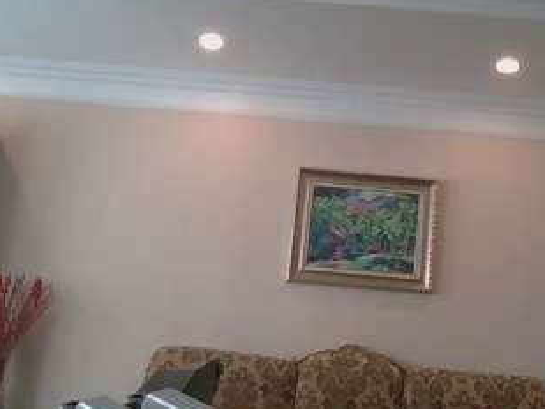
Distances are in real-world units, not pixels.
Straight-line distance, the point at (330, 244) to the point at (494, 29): 143 cm.
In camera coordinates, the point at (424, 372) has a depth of 336 cm.
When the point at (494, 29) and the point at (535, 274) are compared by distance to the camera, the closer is the point at (494, 29).
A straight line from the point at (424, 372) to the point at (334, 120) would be 151 cm long.
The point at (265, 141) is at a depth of 398 cm.
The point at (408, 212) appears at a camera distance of 380 cm.
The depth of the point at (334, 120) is 397 cm.
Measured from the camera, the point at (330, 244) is 380 cm away.
